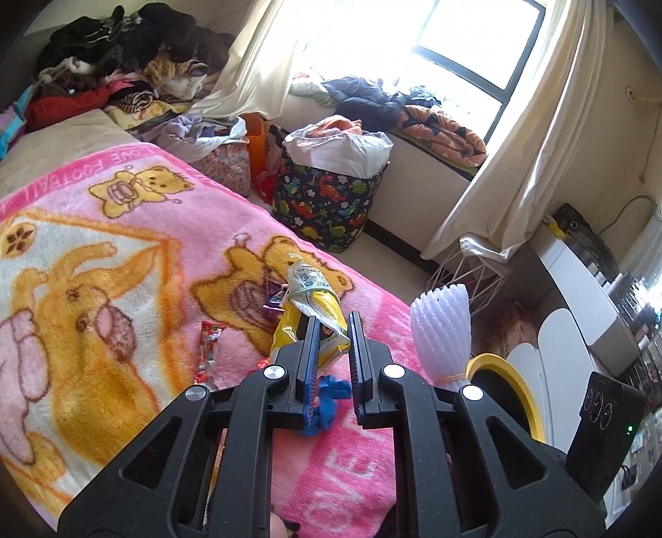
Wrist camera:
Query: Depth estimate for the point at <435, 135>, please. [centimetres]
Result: Roughly 120.1cm from the viewpoint.
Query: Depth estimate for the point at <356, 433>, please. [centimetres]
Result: Roughly 22.6cm from the viewpoint.
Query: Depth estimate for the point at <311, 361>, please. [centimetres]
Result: Roughly 8.8cm from the viewpoint.
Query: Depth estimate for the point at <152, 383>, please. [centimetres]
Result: Roughly 17.1cm from the viewpoint.
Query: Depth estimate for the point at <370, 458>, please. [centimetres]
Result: Roughly 20.6cm from the viewpoint.
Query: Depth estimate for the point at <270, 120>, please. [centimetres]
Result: Roughly 141.6cm from the viewpoint.
